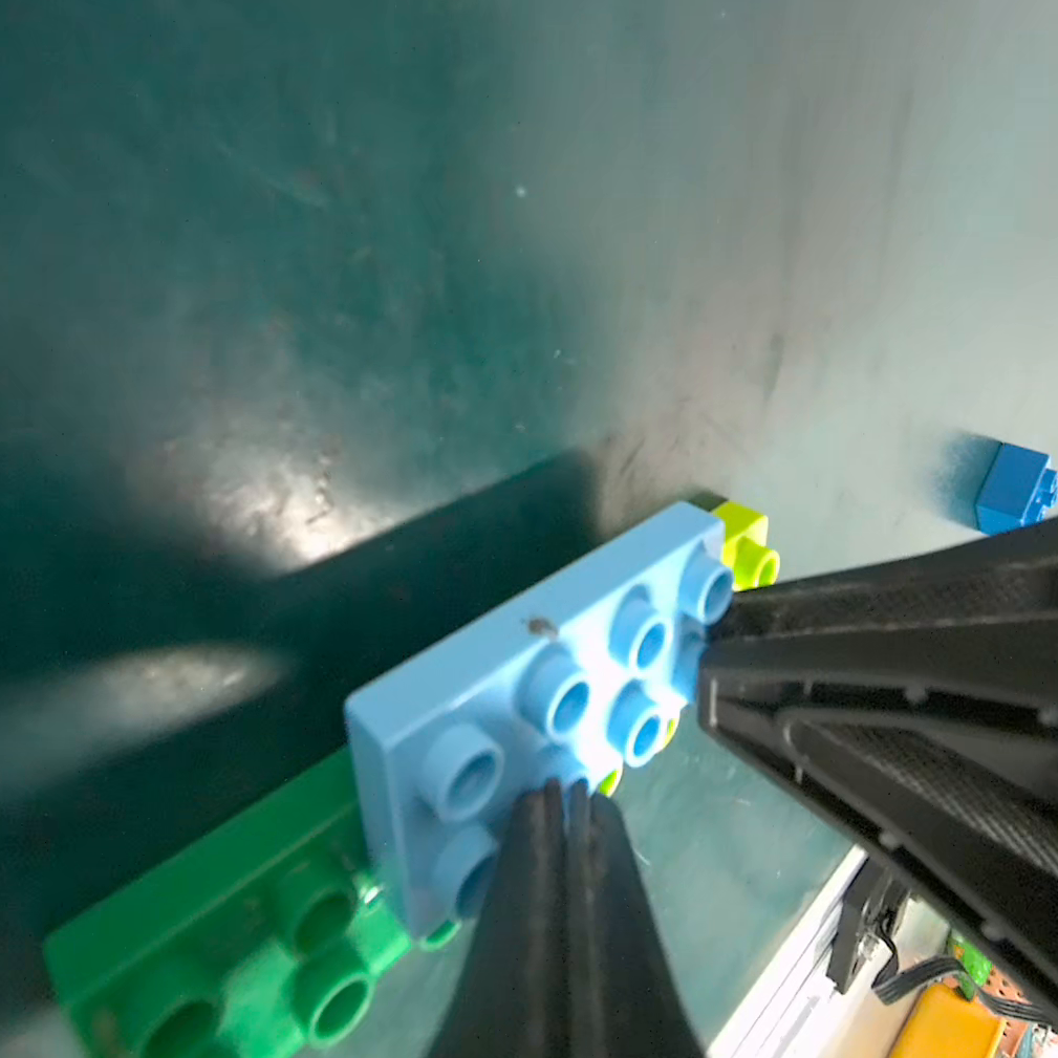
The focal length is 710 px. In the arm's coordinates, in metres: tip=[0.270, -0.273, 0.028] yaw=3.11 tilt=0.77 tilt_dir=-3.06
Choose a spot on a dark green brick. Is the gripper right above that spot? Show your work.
Dark green brick: at (225, 950)
Spot straight below the gripper: (473, 747)
Offset right in the picture ~ -0.040 m
Offset up in the picture ~ 0.008 m, ignoring height (the point only appears below the landing spot because of the viewpoint)
Picture right, in the arm's axes = (cos(yaw), sin(yaw)) = (cos(3.11), sin(3.11)) = (-1.000, 0.032)
Picture up, in the arm's axes = (-sin(yaw), cos(yaw)) = (-0.032, -1.000)
Move = offset right * picture right + offset up * picture up = -0.040 * (-1.000, 0.032) + 0.008 * (-0.032, -1.000) = (0.040, -0.009) m
Target = tip + move = (0.270, -0.273) + (0.040, -0.009) = (0.310, -0.282) m
Distance to move = sqrt(0.040**2 + (-0.009)**2) = 0.041 m
Lined up (within 0.02 m)? 0.041 >= 0.02, so no
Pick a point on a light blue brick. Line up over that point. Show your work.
Light blue brick: at (530, 699)
Spot straight below the gripper: (473, 747)
Offset right in the picture ~ -0.003 m
Offset up in the picture ~ 0.022 m
Picture right, in the arm's axes = (cos(yaw), sin(yaw)) = (cos(3.11), sin(3.11)) = (-1.000, 0.032)
Picture up, in the arm's axes = (-sin(yaw), cos(yaw)) = (-0.032, -1.000)
Move = offset right * picture right + offset up * picture up = -0.003 * (-1.000, 0.032) + 0.022 * (-0.032, -1.000) = (0.002, -0.022) m
Target = tip + move = (0.270, -0.273) + (0.002, -0.022) = (0.272, -0.295) m
Distance to move = sqrt(0.002**2 + (-0.022)**2) = 0.022 m
Lined up before the move (within 0.02 m)? 0.022 >= 0.02, so no
